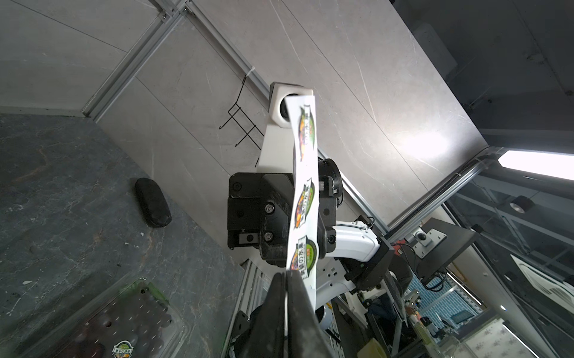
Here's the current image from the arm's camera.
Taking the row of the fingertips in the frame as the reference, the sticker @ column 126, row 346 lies below it.
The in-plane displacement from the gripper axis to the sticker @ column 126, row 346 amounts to 23 cm left and 25 cm down.
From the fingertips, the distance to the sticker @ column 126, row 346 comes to 34 cm.
